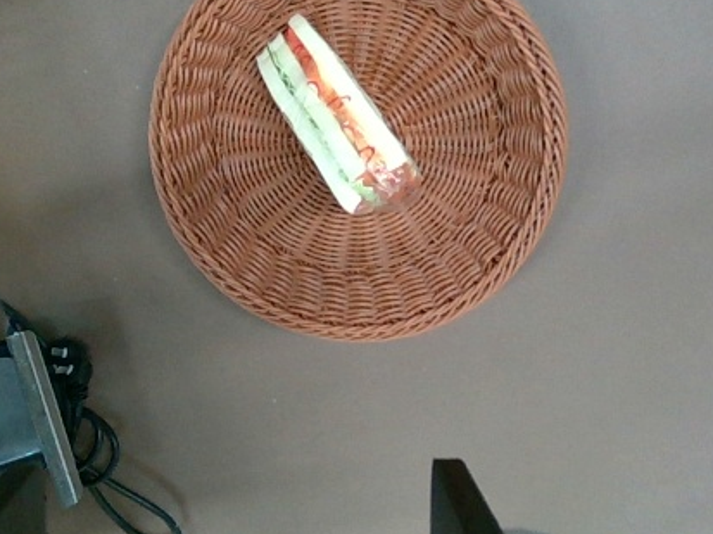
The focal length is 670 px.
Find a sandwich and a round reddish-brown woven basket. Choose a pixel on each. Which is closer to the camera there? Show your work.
Sandwich: at (335, 116), depth ≈ 42.0 cm
Round reddish-brown woven basket: at (470, 251), depth ≈ 51.1 cm
Compare the depths: 42.0 < 51.1
Closer: sandwich
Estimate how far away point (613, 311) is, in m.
0.547
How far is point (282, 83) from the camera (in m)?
0.450
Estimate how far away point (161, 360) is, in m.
0.583
